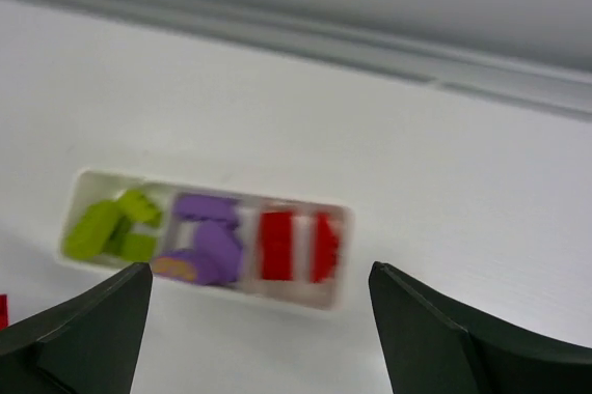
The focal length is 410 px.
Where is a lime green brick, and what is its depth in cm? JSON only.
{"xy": [85, 242], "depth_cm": 37.7}
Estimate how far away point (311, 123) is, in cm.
42.3
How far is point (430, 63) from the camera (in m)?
0.415
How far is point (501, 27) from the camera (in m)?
0.385
